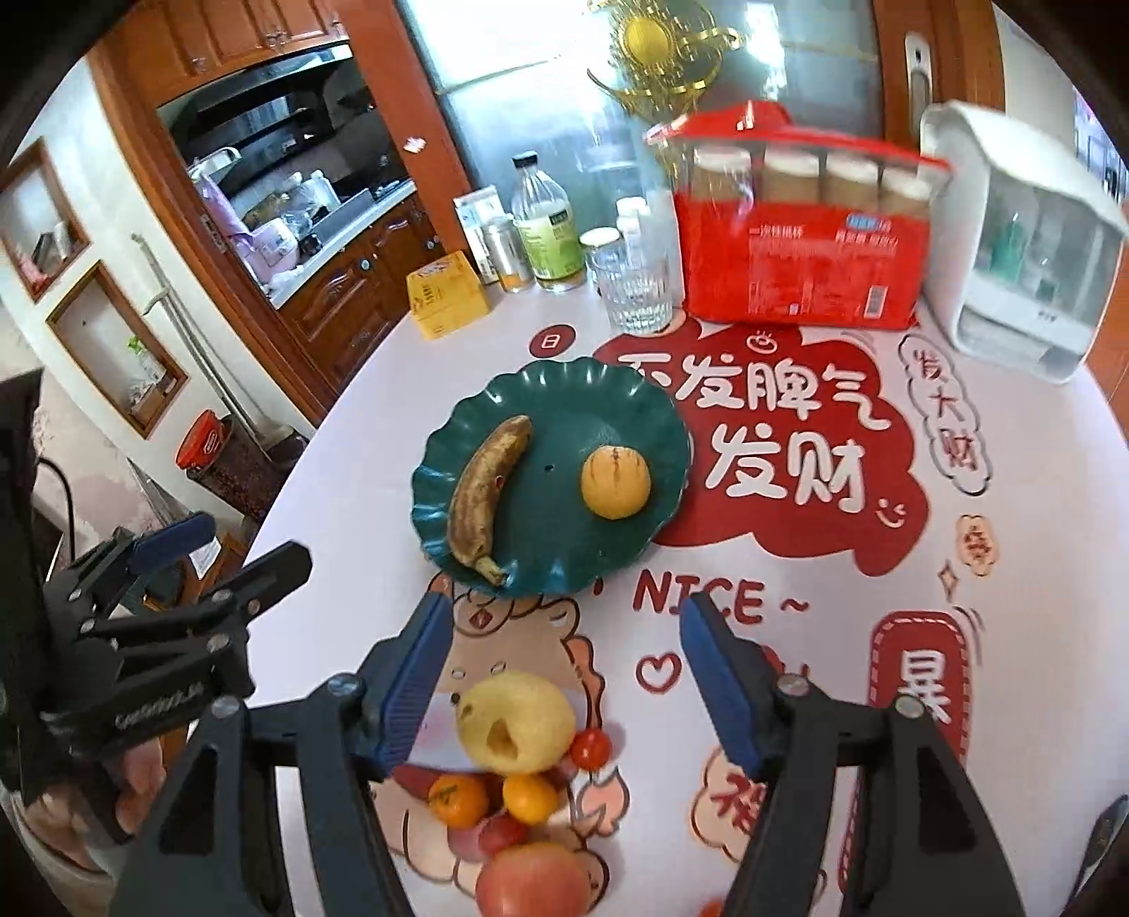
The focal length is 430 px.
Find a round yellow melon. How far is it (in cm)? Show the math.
Pixel: (613, 475)
Edge pixels: (616, 446), (616, 519)
Apparent size = 519 - 446 = 73 px
Actual size ~ 5.2 cm
Distance from the camera = focal length * actual size / apparent size = 430 * 5.2 / 73 = 30.6 cm
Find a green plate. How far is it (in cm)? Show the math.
Pixel: (550, 546)
Edge pixels: (422, 544), (676, 411)
Apparent size = sqrt((676 - 422)**2 + (544 - 411)**2) = 287 px
Actual size ~ 23.9 cm
Distance from the camera = focal length * actual size / apparent size = 430 * 23.9 / 287 = 35.8 cm
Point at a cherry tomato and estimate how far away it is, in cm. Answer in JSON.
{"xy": [590, 752], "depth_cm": 22.4}
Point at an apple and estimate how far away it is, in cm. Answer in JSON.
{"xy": [515, 724], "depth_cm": 21.4}
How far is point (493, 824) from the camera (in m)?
0.205
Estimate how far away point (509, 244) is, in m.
0.525
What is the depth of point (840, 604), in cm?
25.2
